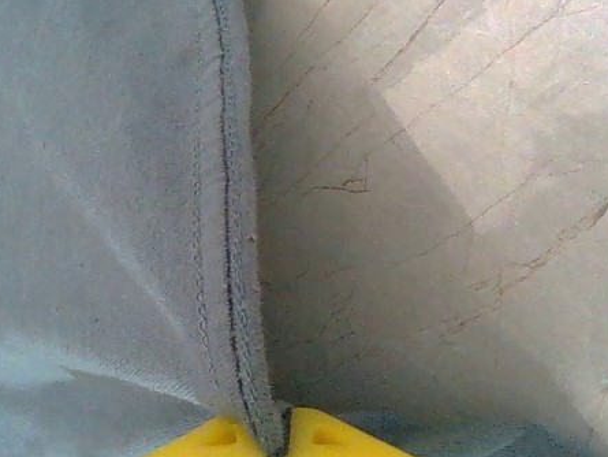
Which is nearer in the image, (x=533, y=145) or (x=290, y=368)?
(x=533, y=145)

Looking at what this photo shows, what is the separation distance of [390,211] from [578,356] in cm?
6.0

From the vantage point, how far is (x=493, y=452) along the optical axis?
139mm

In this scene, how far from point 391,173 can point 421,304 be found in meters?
0.038

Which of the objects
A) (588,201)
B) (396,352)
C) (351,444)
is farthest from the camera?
(396,352)

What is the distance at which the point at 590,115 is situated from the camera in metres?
0.130

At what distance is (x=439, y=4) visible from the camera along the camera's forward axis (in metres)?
0.141

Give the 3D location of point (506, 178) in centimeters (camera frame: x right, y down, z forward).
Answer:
(5.2, -1.3, 13.9)

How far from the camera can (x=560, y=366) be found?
5.46 inches

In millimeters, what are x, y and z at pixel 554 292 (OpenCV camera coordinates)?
(63, 16, 137)

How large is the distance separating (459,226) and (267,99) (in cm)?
6.9

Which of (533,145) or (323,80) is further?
(323,80)

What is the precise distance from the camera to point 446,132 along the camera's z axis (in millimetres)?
144

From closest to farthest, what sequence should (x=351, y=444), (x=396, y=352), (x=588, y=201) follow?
(x=351, y=444) → (x=588, y=201) → (x=396, y=352)

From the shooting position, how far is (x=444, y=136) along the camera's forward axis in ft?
0.474

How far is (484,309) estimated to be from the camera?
5.70 inches

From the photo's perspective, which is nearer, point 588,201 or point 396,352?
point 588,201

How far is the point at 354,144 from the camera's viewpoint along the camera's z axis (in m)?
0.156

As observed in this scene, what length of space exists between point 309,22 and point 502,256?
0.086 metres

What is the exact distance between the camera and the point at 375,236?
15.6cm

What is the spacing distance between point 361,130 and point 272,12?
0.151 feet

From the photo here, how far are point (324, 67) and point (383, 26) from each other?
0.020 meters

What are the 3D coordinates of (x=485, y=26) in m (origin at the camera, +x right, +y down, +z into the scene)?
(0.046, -0.051, 0.138)
